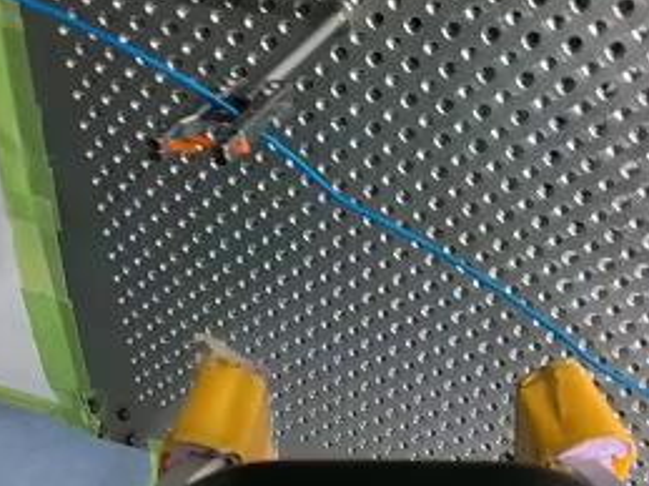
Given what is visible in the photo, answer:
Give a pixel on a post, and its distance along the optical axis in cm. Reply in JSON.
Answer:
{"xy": [309, 48], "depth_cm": 35.1}

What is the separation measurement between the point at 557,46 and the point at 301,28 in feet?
0.44

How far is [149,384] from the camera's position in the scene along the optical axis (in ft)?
2.03

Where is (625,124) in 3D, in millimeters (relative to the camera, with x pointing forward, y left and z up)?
(374, -152, 60)

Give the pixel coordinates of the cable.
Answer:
(414, 241)

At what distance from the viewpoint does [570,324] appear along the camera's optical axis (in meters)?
0.45

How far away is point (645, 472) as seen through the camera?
48.9cm

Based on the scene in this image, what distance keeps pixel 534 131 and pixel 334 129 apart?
0.11 m

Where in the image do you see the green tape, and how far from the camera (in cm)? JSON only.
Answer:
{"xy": [6, 136], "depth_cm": 52.7}

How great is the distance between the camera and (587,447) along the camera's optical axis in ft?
0.37

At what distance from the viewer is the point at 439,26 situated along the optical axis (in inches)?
15.06

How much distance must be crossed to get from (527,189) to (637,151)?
6.1 centimetres

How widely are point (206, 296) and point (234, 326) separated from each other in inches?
1.17

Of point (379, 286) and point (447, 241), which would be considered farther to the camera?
point (379, 286)

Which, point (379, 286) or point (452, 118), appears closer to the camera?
point (452, 118)

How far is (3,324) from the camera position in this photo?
64.3 cm

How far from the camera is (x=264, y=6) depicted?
41.2 cm

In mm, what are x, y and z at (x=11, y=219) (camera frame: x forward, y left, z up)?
(570, 226, 17)

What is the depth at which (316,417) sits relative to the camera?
572 millimetres

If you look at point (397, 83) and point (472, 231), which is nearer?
point (397, 83)
